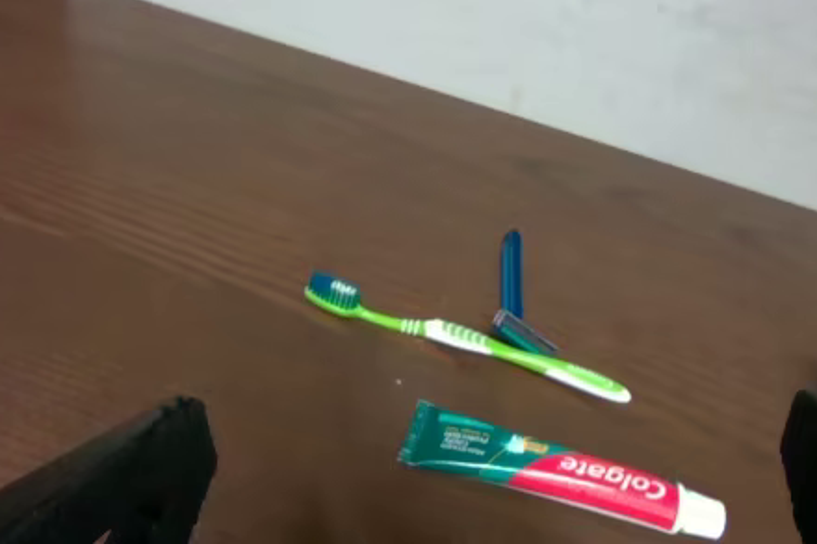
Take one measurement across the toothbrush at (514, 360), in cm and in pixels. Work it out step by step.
Physical size ≈ 18.4 cm
Edges: (309, 285), (626, 402)
Apparent size = √((626 − 309)² + (402 − 285)²) = 338 px
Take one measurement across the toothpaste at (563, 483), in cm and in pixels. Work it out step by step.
Physical size ≈ 2.2 cm
Edges: (558, 501), (574, 451)
Apparent size = √((574 − 558)² + (501 − 451)²) = 52 px
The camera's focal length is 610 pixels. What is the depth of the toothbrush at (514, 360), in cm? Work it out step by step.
Distance = focal length × physical size ÷ apparent size = 610 × 18.4 ÷ 338 = 33.2 cm
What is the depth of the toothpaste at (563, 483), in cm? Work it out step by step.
Distance = focal length × physical size ÷ apparent size = 610 × 2.2 ÷ 52 = 25.8 cm
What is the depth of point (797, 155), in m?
0.586
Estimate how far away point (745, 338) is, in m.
0.404
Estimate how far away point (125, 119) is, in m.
0.439
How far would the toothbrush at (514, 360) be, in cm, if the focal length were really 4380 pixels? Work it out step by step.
Distance = focal length × physical size ÷ apparent size = 4380 × 18.4 ÷ 338 = 238.4 cm
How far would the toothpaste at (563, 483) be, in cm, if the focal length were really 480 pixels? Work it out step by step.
Distance = focal length × physical size ÷ apparent size = 480 × 2.2 ÷ 52 = 20.3 cm
